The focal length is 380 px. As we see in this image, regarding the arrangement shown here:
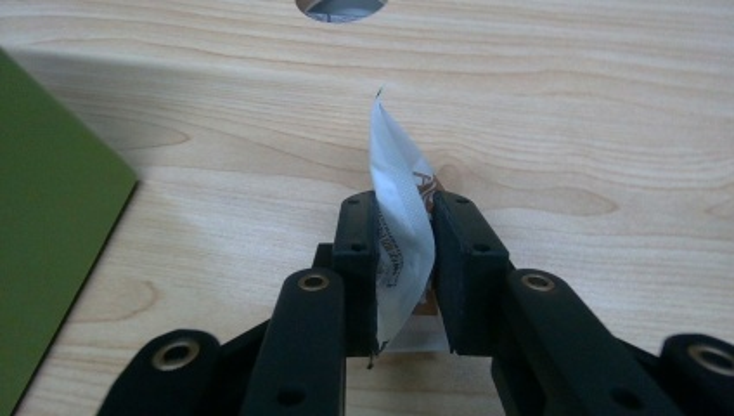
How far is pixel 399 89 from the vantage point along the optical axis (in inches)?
6.30

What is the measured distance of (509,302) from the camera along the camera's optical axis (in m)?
0.069

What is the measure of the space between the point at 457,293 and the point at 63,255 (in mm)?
118

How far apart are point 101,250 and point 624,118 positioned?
0.662 ft

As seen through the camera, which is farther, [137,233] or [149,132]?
[149,132]

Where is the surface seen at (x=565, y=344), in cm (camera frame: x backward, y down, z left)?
(-5.5, 2.0, -3.0)

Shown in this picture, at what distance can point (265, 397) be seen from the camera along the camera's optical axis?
0.048 meters

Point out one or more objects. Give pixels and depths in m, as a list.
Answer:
- small white packet [399,219]: 0.096 m
- green lid [47,243]: 0.109 m

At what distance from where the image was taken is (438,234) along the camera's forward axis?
0.095 meters

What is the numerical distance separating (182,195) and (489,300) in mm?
117

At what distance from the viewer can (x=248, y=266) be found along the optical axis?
126mm

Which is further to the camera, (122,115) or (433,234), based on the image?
(122,115)

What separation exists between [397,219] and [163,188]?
0.321 ft

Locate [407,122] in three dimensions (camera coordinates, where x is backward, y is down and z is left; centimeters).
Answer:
(-15.1, -3.5, -1.7)

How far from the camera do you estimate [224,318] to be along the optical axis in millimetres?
119

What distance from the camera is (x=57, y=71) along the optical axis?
17.8 centimetres

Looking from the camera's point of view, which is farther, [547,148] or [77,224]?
[547,148]

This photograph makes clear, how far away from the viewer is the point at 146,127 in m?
0.158
